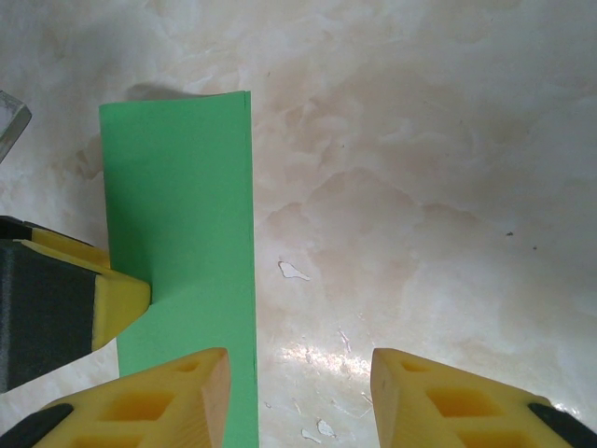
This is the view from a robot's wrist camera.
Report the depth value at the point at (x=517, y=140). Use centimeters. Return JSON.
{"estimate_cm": 11.5}
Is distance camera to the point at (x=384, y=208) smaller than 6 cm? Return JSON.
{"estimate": false}
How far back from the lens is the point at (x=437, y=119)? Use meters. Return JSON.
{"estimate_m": 0.127}
